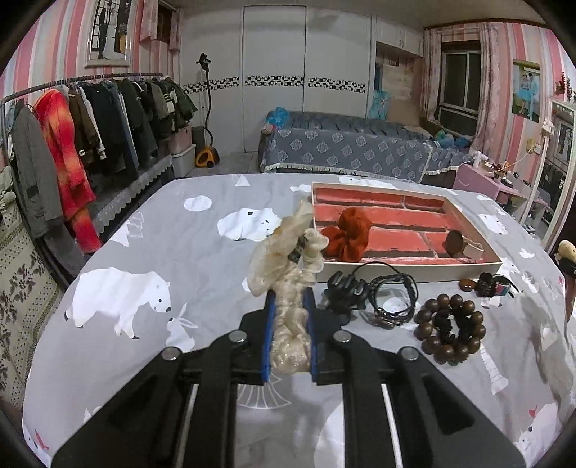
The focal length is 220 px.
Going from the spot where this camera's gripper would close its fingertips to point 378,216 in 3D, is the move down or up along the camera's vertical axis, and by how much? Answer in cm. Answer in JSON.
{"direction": "up", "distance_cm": 7.3}

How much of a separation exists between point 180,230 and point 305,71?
334.1cm

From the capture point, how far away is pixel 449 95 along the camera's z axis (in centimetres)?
219.0

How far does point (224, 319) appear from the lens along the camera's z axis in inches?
8.65

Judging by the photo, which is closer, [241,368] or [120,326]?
[241,368]

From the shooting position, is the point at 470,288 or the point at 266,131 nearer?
the point at 470,288

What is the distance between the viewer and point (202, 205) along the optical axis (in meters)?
0.413

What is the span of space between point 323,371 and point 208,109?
11.320ft

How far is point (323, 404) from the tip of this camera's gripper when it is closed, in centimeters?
11.5

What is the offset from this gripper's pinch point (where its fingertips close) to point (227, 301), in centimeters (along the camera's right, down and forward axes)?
(-6.9, 4.0, 10.8)

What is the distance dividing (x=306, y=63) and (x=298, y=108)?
0.749 meters

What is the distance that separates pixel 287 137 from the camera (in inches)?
54.00

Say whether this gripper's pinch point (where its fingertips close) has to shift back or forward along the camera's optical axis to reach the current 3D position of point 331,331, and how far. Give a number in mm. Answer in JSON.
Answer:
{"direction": "back", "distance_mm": 49}

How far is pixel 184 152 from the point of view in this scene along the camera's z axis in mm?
2468

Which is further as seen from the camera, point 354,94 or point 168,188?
point 354,94

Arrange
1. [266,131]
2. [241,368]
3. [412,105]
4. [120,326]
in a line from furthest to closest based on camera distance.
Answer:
[412,105] > [266,131] > [120,326] > [241,368]

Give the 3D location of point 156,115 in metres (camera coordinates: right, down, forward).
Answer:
(-1.171, -1.073, 1.497)

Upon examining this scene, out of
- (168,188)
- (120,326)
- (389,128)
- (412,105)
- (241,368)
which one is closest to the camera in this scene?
(241,368)

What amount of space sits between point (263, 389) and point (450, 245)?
0.356 meters

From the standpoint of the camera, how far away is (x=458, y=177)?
1488 mm

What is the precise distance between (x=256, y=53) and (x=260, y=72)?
1.044ft

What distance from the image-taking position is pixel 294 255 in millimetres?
118

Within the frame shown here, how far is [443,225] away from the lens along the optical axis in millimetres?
383

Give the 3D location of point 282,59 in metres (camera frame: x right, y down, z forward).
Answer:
(-0.086, -2.591, 2.476)

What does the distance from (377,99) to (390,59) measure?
2.755ft

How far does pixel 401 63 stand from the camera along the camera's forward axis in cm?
247.5

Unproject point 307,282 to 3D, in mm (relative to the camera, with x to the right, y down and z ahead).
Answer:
(10, 25, 120)
